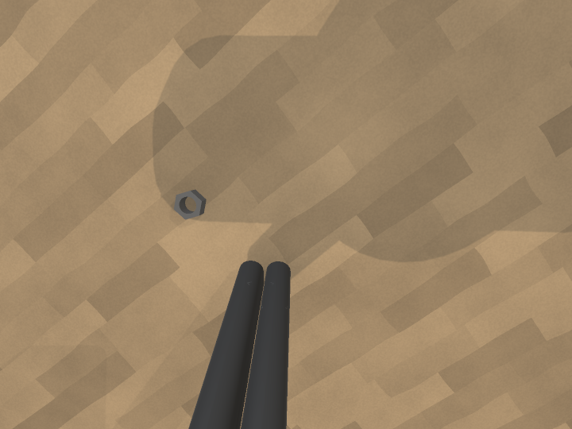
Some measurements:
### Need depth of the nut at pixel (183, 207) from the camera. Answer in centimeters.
9.7 cm

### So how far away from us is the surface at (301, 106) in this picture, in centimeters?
9.1 cm

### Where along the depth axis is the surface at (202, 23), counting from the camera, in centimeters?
8.7 cm

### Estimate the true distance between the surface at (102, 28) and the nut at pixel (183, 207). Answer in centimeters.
6.7 cm

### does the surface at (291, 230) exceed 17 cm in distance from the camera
no

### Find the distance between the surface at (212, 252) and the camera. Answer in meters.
0.102 m

